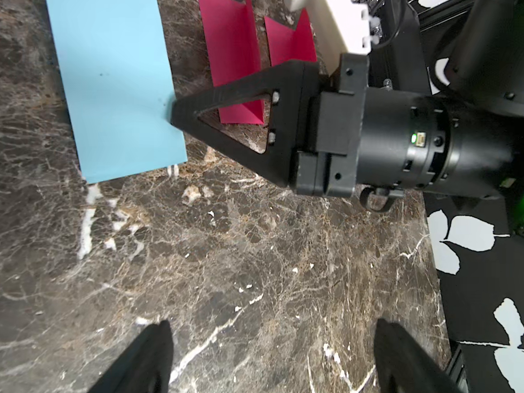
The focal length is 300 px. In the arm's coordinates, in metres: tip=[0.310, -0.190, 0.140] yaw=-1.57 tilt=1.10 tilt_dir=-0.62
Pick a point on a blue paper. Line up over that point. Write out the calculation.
Blue paper: pixel (114, 61)
Going straight down, the gripper lands at: (112, 312)
Gap right in the image ≈ -0.031 m
Gap up in the image ≈ 0.128 m
Image right, in the arm's axes = (cos(yaw), sin(yaw)) = (cos(-1.57), sin(-1.57)) = (0.001, -1.000)
Image up, in the arm's axes = (-sin(yaw), cos(yaw)) = (1.000, 0.001)
Move = gap right × image right + gap up × image up = -0.031 × (0.001, -1.000) + 0.128 × (1.000, 0.001) = (0.128, 0.031) m
Goal = tip + move = (0.310, -0.190) + (0.128, 0.031) = (0.438, -0.159) m
Distance to move = √(0.128² + 0.031²) = 0.132 m
Lined up already (within 0.02 m)? 0.132 ≥ 0.02, so no
